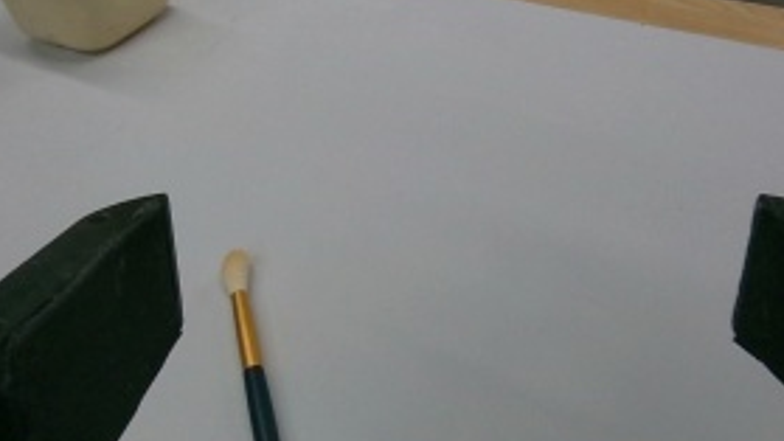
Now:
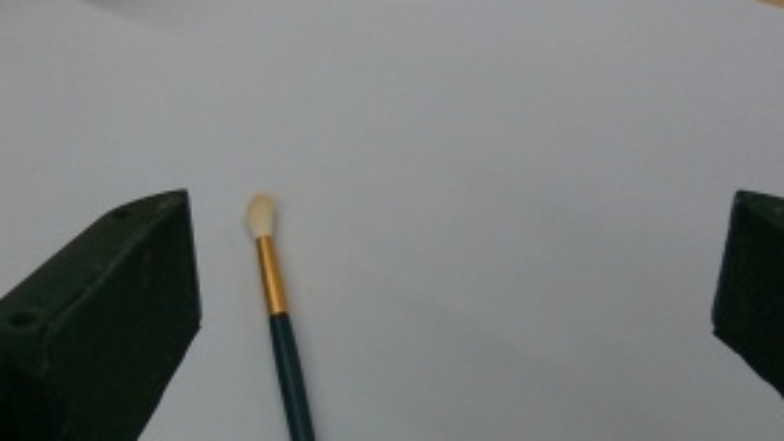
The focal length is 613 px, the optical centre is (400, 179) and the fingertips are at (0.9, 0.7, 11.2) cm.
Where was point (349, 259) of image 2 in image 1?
[325, 310]
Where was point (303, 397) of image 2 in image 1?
out of view
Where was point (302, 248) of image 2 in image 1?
[278, 302]
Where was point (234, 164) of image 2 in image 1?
[210, 222]
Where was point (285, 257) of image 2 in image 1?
[260, 311]
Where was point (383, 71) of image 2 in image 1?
[359, 127]
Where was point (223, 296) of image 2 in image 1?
[196, 353]
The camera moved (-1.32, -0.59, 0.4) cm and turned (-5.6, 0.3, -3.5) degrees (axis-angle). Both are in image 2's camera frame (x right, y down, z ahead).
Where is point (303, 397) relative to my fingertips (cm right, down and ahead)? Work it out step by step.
Match in image 1: out of view, so can't triangulate
Depth by eye ≈ 19.3 cm
Right of the camera = (x − centre x) × depth ÷ focal length = (303 − 400) × 19.3 ÷ 613 = -3.1 cm
Down from the camera = (y − centre y) × depth ÷ focal length = (397 − 179) × 19.3 ÷ 613 = 6.9 cm
From the fingertips = (right, down, depth) − fingertips = (-3.1, 6.9, 19.3) − (0.9, 0.7, 11.2) = (-4.0, 6.2, 8.1) cm
If I closed now, would that point be between the fingertips? no
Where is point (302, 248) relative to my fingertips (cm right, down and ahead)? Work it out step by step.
Match in image 1: (278, 302)
Lens distortion: small
With the camera's turn undone = (278, 302) rotated by (5.6, -0.3, 3.5) degrees = (271, 233)
Parallax in x = 271 − 302 = -31 px
Pixels from centre = 271 − 400 = -129 px
Depth = (focal length × move right − pixels from centre × move ahead) ÷ parallax = (613 × (-1.32) − (-129) × 0.4) ÷ (-31) = (-809.16 − (-51.6)) ÷ (-31) = -757.56 ÷ (-31) = 24.4 cm
Right of the camera = (x − centre x) × depth ÷ focal length = (302 − 400) × 24.4 ÷ 613 = -3.9 cm
Down from the camera = (y − centre y) × depth ÷ focal length = (248 − 179) × 24.4 ÷ 613 = 2.7 cm
From the fingertips = (right, down, depth) − fingertips = (-3.9, 2.7, 24.4) − (0.9, 0.7, 11.2) = (-4.8, 2.0, 13.2) cm
If I closed now, would that point be between the fingertips? no
